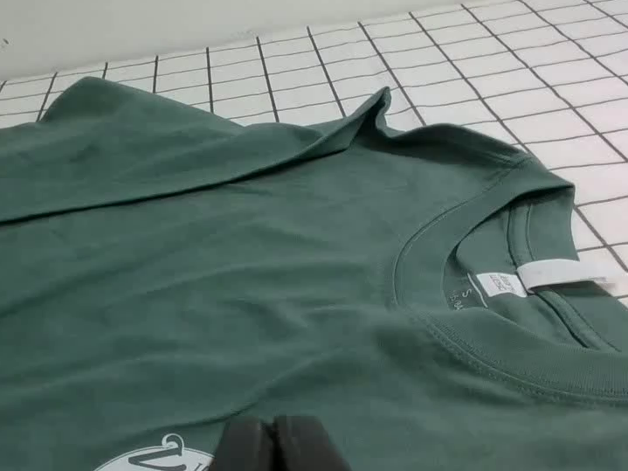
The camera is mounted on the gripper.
Which has the larger depth value, point 35,348 or point 452,390?
Answer:
Point 35,348
How far away does point 138,174 sit from the point where this was shot (centimeters)? No need to be exact.
Answer:
About 51 cm
What's the depth to point 314,360 (centimeters)? No need to be exact.
Answer:
About 35 cm
Between point 327,303 and point 439,408, which is nearer the lens?
Answer:
Point 439,408
Distance of point 522,249 from the lens (centimeters)? No need to be exact.
Answer:
About 41 cm
